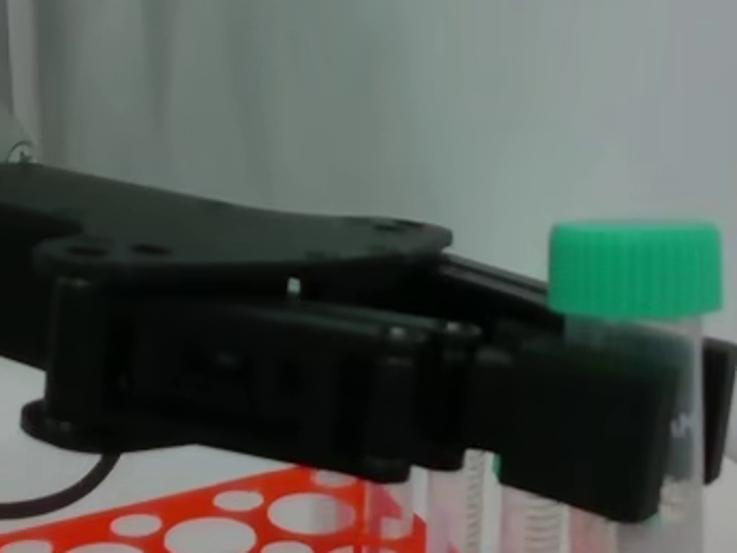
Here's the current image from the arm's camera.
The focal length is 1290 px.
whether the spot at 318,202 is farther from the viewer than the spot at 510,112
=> Yes.
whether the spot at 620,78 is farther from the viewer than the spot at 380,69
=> No.
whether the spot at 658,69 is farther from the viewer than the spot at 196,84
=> No.
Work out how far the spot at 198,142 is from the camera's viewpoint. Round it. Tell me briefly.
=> Roughly 110 centimeters.
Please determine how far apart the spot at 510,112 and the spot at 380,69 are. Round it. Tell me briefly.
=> That's roughly 14 centimeters.
